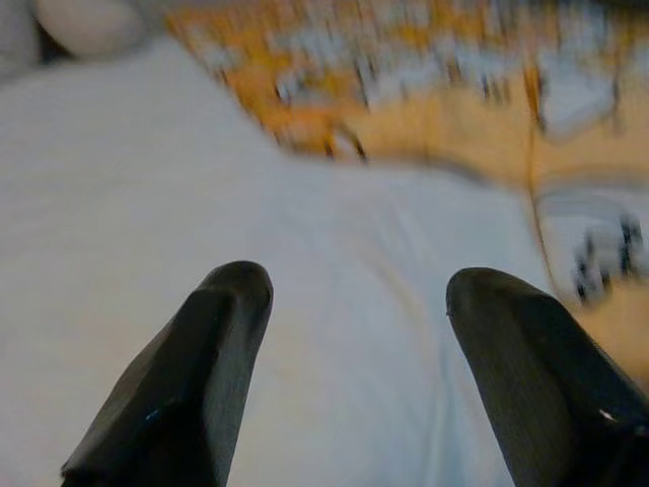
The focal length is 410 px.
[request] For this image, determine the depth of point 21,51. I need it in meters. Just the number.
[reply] 0.865
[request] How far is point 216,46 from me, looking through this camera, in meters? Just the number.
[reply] 0.850
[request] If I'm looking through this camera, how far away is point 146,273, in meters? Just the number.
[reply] 0.416
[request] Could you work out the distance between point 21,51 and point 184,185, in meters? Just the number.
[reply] 0.664
